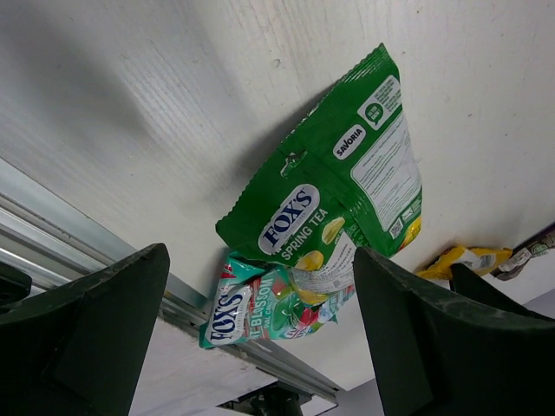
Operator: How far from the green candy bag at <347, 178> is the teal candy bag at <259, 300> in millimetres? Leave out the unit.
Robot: 142
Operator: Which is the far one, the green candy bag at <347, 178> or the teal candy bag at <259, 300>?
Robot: teal candy bag
